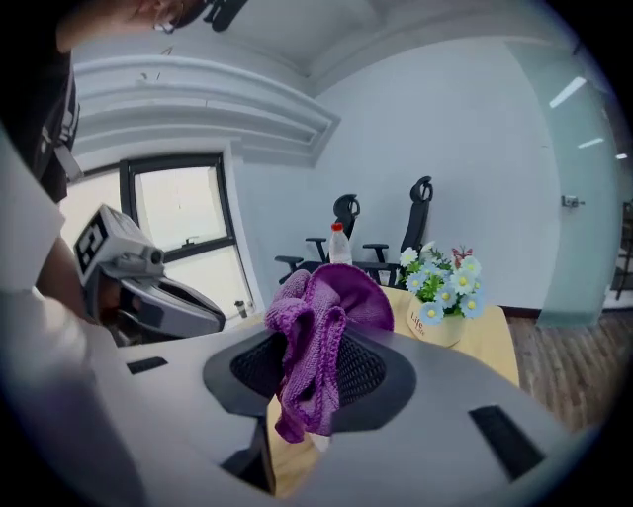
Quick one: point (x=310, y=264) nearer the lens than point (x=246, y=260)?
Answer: No.
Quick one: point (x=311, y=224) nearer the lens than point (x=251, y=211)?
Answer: No.
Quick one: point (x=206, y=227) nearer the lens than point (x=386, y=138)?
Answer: No.
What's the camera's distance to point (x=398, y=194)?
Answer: 3.9 feet.
